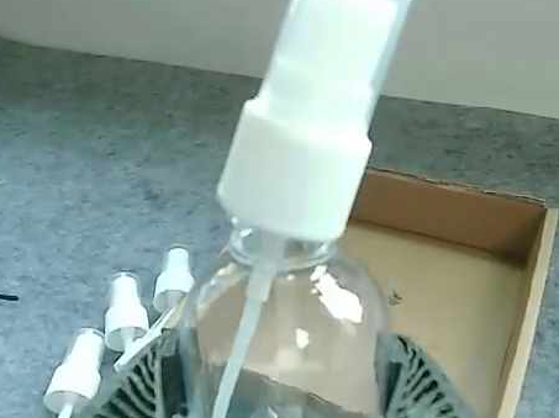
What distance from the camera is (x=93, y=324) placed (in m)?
0.315

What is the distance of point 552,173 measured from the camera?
379 mm

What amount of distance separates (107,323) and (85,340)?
0.014 meters

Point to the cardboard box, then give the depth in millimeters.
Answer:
(449, 274), 315 millimeters

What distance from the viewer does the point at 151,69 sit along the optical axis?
0.570 metres

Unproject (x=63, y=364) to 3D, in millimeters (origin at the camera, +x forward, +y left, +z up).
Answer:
(275, 106, -76)

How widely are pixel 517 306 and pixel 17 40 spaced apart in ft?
2.038

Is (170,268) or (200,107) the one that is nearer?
(170,268)

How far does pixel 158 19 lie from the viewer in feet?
1.819

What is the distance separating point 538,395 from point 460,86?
275 millimetres

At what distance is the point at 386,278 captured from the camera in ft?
1.041

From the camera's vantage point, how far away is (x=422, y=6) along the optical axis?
43.0 cm

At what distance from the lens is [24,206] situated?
0.412 metres

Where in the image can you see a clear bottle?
[289,348]

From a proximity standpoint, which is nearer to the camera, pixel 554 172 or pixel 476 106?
pixel 554 172

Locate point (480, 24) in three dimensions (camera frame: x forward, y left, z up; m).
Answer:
(0.417, -0.150, 0.137)

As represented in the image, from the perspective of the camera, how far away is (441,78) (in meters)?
0.456

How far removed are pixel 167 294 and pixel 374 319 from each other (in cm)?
21.2

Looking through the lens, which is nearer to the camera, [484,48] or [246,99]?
[484,48]
